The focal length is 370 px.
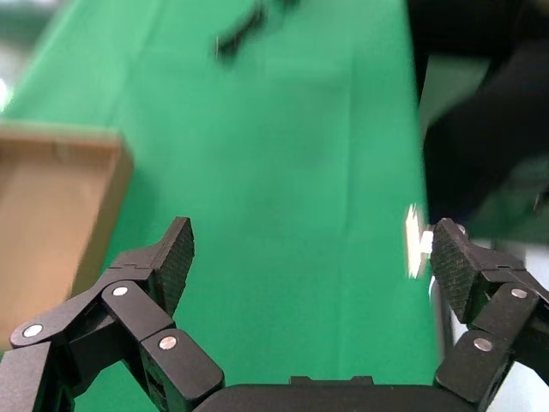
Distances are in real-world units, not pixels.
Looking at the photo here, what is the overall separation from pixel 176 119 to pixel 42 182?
0.594 feet

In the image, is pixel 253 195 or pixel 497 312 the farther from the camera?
pixel 253 195

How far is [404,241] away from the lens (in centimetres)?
43.9

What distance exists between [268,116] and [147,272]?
0.432 metres

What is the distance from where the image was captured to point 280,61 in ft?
1.905

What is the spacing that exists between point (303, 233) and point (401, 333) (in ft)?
0.500

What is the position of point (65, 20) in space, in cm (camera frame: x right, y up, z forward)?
(-33.4, 29.7, 61.0)

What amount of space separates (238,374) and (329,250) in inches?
6.49

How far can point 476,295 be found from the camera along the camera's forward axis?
119 mm

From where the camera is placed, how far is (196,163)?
0.485 metres

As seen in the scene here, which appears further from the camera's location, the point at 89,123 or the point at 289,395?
the point at 89,123

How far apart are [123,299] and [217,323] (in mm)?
300

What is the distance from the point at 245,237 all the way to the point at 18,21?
1836 millimetres

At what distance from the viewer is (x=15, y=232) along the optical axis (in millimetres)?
430

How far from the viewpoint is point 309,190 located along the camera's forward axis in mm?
469

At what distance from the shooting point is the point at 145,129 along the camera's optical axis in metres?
0.510

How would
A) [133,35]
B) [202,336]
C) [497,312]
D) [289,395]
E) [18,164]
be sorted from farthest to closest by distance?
[133,35] > [18,164] > [202,336] > [497,312] > [289,395]

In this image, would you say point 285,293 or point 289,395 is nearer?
point 289,395

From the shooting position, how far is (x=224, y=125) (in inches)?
20.31

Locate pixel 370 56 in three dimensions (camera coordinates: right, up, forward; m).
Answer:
(0.154, 0.240, 0.593)

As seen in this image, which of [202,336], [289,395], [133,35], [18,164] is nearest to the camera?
[289,395]

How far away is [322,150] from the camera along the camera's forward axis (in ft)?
1.637

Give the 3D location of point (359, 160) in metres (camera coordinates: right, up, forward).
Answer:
(0.114, 0.061, 0.493)
